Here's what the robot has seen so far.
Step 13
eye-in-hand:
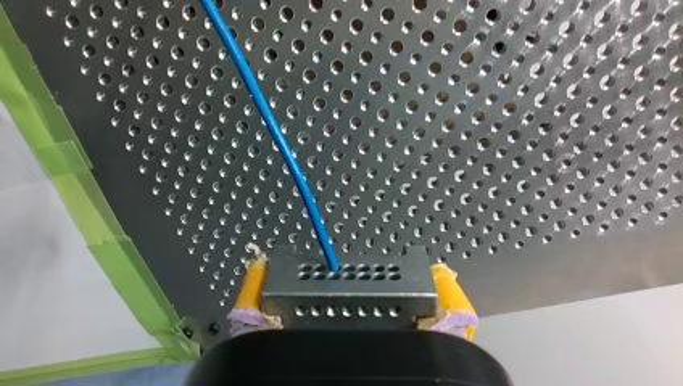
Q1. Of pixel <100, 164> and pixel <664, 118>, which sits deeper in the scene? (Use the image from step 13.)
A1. Pixel <100, 164>.

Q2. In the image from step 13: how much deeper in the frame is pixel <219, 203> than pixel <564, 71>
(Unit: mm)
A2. About 80mm.

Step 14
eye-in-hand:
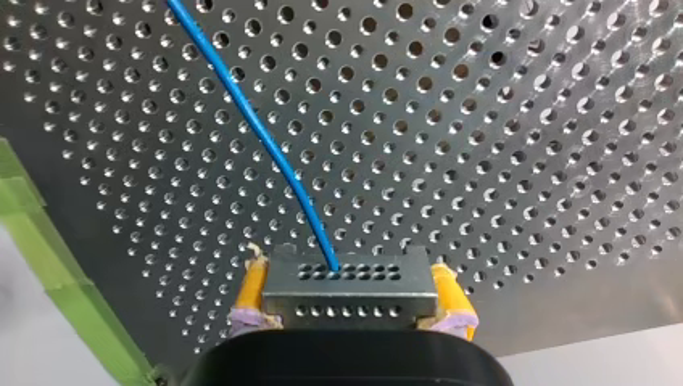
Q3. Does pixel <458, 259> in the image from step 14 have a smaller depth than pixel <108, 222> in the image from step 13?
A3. Yes.

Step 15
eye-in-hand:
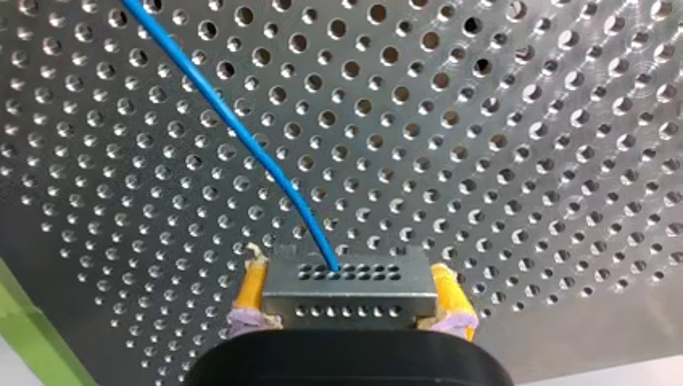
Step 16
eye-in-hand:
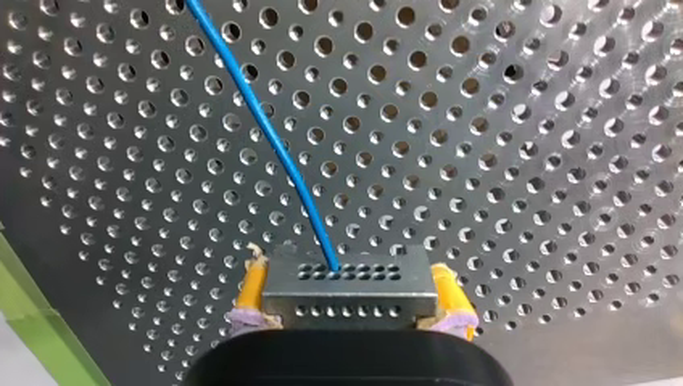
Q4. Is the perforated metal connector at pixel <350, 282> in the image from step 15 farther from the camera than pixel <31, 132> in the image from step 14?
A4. No.

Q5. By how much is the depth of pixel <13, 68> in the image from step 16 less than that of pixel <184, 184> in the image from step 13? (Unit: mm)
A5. 126mm.

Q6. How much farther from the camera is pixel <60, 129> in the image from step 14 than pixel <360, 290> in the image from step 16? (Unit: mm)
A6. 198mm.

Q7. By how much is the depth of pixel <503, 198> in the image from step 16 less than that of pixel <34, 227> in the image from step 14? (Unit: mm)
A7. 91mm.

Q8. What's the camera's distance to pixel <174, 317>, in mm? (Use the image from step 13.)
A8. About 459mm.

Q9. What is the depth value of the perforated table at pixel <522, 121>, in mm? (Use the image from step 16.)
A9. About 239mm.

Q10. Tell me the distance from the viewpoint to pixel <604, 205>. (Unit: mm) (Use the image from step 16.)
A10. About 255mm.

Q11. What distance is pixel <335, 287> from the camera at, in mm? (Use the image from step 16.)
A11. About 112mm.

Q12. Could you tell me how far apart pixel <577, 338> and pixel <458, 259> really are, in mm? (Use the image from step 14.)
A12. About 112mm.

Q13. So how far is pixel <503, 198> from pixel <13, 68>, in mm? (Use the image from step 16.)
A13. About 267mm.

